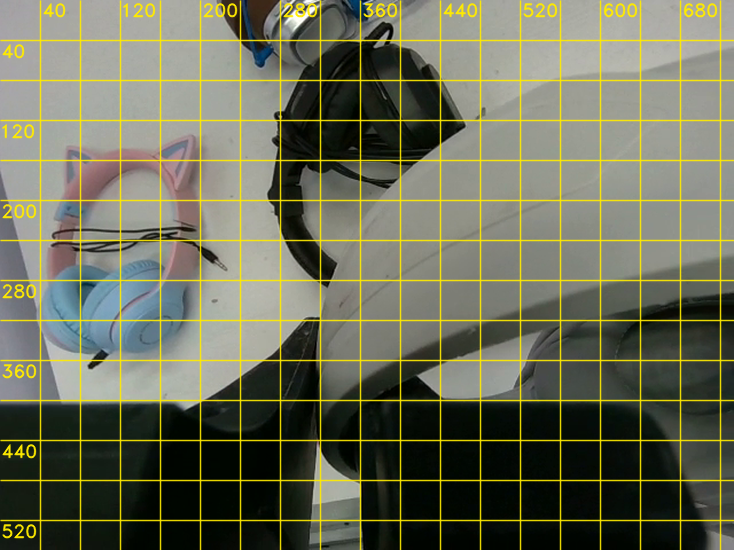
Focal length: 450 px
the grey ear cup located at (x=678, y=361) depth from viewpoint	13cm
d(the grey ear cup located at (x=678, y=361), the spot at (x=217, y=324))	38cm
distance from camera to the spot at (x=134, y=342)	40cm
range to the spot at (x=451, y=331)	7cm
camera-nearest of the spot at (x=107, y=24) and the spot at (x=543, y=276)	The spot at (x=543, y=276)
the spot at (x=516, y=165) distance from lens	7cm
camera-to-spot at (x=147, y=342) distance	41cm
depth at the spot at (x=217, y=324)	44cm
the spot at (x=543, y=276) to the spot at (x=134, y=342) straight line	41cm
